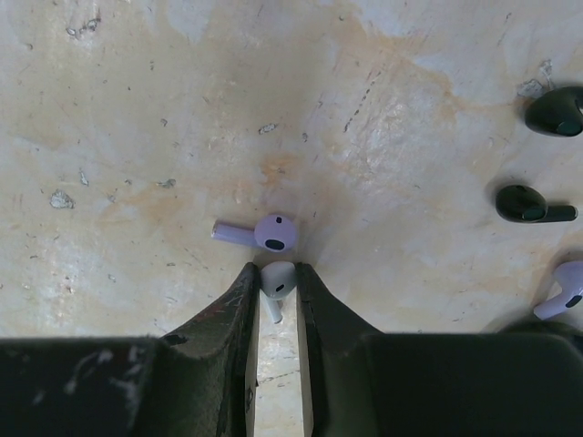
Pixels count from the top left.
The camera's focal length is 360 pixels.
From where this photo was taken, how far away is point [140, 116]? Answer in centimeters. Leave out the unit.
12.0
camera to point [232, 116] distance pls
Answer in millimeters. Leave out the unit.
119
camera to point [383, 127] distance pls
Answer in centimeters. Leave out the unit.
12.0
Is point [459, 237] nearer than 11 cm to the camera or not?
no
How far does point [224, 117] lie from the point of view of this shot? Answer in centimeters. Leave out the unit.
11.9
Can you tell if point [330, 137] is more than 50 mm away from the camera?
yes
